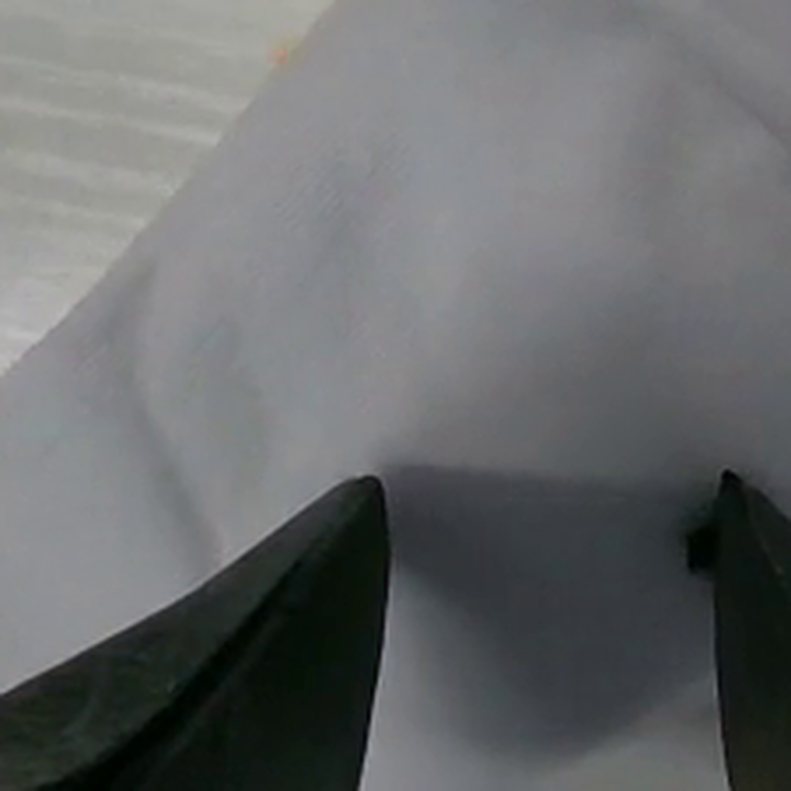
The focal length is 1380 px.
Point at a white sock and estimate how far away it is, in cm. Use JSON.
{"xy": [617, 208], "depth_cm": 14.0}
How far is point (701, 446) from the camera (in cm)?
14.7
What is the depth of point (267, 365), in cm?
15.1
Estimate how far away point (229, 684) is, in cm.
9.1
